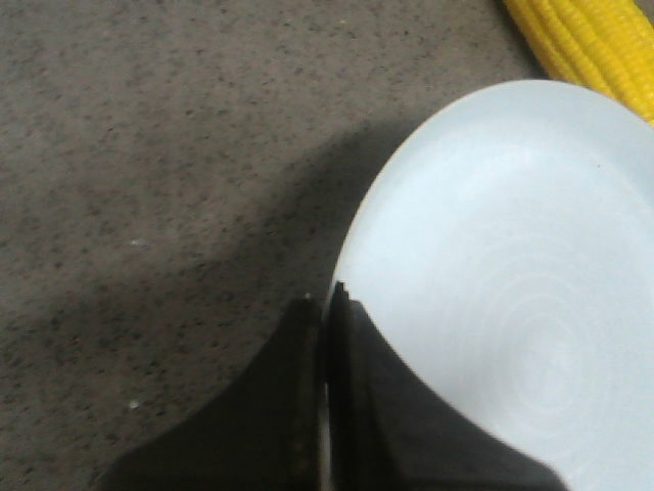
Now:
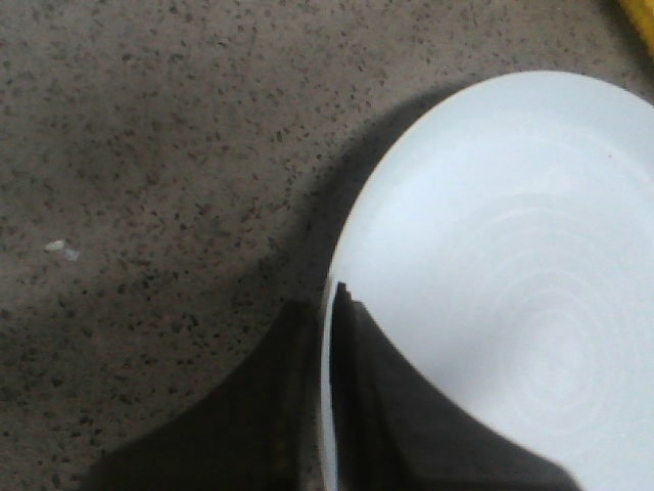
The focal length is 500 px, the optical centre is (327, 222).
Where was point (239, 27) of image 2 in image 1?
[263, 92]
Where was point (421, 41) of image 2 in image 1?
[393, 101]
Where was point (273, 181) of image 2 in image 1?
[287, 199]
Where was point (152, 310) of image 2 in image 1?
[205, 286]
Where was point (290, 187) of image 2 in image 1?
[300, 203]
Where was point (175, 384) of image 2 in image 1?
[221, 337]
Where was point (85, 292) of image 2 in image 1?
[160, 272]
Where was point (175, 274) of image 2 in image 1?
[220, 262]
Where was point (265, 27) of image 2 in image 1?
[281, 92]
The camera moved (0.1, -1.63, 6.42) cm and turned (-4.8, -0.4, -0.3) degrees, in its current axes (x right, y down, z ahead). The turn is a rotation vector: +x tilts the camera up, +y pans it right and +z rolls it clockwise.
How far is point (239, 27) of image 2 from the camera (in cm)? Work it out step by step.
Match in image 1: (263, 92)
Lens distortion: small
Corrected for the turn = (263, 92) rotated by (4.8, 0.4, 0.3) degrees = (266, 46)
Parallax in x = 266 - 239 = 27 px
Pixels from centre = 266 - 327 = -61 px
Depth = (focal length * move right - pixels from centre * move ahead) / parallax = (500 * 0.1 - (-61) * 6.42) / 27 = (50 - (-391.62)) / 27 = 441.62 / 27 = 16.4 cm
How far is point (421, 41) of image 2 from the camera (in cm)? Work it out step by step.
Match in image 1: (393, 101)
Lens distortion: small
Corrected for the turn = (393, 101) rotated by (4.8, 0.4, 0.3) degrees = (399, 56)
Parallax in x = 399 - 421 = -22 px
Pixels from centre = 399 - 327 = 72 px
Depth = (focal length * move right - pixels from centre * move ahead) / parallax = (500 * 0.1 - 72 * 6.42) / (-22) = (50 - 462.24) / (-22) = -412.24 / (-22) = 18.7 cm
